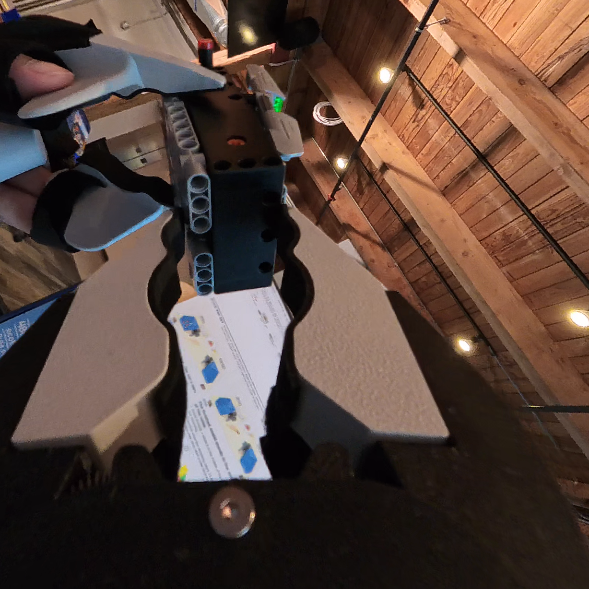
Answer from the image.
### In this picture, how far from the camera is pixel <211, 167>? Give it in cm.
About 11.8 cm.

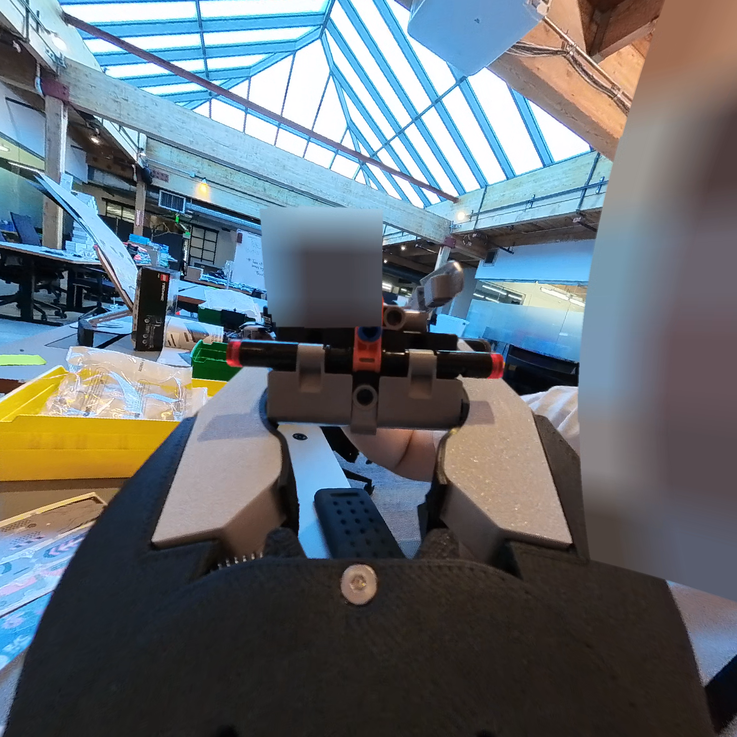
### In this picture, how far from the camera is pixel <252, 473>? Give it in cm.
About 7.3 cm.

